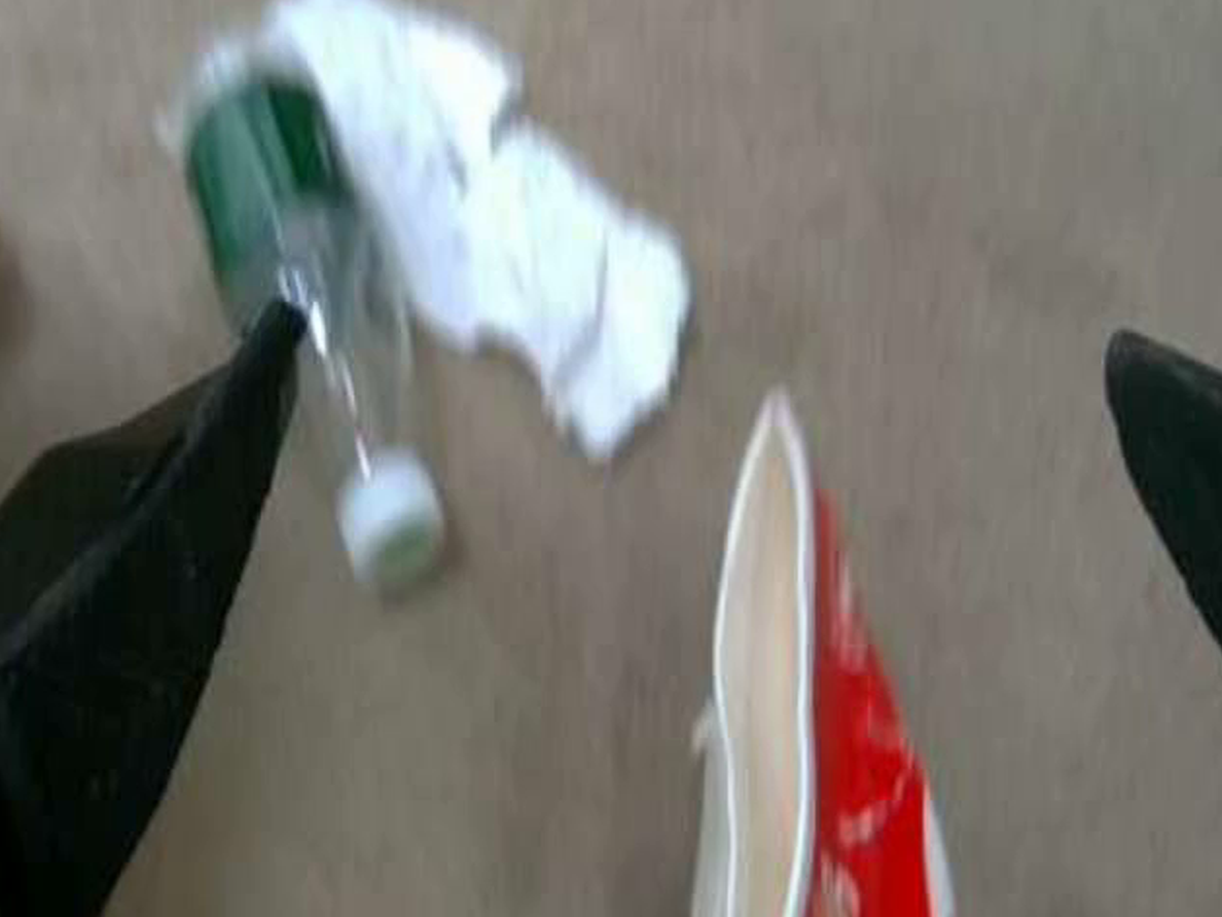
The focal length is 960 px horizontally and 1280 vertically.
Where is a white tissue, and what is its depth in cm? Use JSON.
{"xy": [520, 256], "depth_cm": 35.1}
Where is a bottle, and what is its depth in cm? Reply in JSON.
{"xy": [294, 236], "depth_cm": 32.4}
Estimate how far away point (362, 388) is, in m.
0.33
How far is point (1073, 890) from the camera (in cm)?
26.2
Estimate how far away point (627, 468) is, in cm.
32.2
